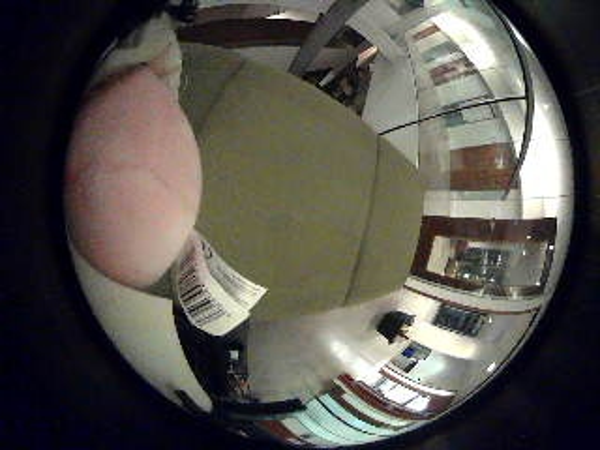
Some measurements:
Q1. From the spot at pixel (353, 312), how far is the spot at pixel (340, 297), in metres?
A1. Around 1.04 meters.

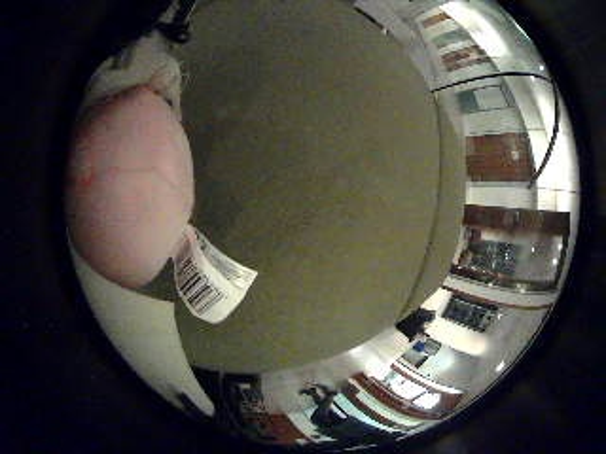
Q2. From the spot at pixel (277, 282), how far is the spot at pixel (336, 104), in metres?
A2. Around 0.18 meters.

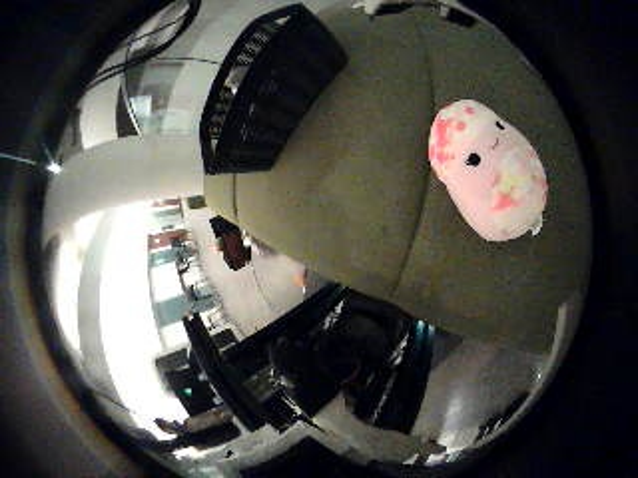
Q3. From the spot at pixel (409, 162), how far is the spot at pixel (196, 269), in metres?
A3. Around 6.67 meters.

